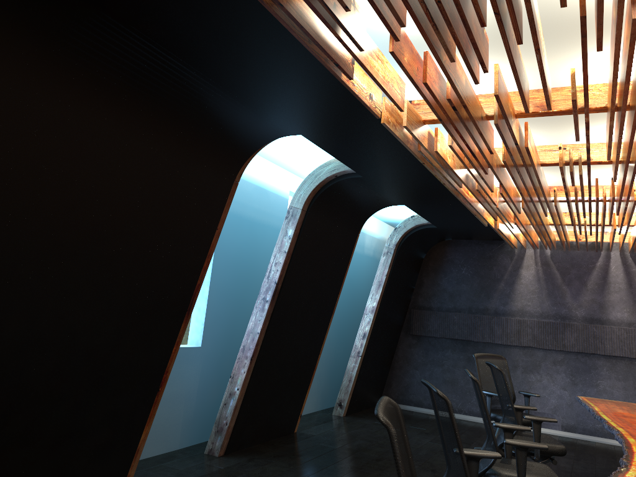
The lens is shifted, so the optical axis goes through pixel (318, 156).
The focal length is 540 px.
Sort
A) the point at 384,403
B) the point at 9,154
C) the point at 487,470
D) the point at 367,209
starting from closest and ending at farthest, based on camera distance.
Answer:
the point at 384,403, the point at 9,154, the point at 487,470, the point at 367,209

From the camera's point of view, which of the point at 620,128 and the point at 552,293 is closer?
the point at 620,128

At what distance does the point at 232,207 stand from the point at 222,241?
1.53 feet

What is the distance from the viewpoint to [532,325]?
921 centimetres

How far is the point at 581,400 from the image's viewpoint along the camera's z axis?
21.4 feet

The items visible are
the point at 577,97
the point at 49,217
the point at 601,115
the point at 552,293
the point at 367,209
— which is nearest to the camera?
the point at 49,217

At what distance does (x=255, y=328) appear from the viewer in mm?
5954

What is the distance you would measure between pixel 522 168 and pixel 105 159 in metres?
3.57

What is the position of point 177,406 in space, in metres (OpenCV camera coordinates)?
(-1.52, 2.70, 5.89)

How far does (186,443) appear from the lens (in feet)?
19.7

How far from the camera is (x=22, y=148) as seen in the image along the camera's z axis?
318cm

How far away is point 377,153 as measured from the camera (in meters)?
5.10

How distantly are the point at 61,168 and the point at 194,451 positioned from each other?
155 inches

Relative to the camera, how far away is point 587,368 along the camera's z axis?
343 inches

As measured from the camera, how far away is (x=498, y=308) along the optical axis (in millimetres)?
9534

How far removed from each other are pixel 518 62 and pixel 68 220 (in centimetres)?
295

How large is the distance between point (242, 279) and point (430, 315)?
14.5 ft

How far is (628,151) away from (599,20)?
81.0 inches

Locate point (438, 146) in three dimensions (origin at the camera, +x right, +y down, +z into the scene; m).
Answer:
(0.99, -0.08, 4.48)

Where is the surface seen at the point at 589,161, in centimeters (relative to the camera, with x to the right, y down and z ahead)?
(217, 3, 434)

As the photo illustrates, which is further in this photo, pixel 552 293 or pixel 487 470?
pixel 552 293

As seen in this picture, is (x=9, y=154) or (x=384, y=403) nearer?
(x=384, y=403)

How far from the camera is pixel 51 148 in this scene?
3.34 meters
